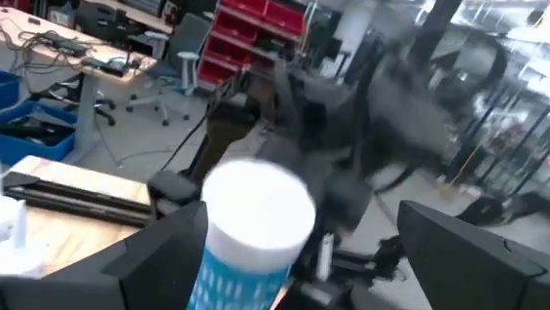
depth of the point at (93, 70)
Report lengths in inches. Depth: 70.3in.
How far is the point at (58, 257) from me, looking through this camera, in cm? About 59.1cm.
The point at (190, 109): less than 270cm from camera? no
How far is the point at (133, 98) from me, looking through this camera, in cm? The depth is 353.4cm.
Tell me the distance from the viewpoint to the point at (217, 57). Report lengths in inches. It's about 182.1in away.
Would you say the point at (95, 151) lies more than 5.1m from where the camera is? no
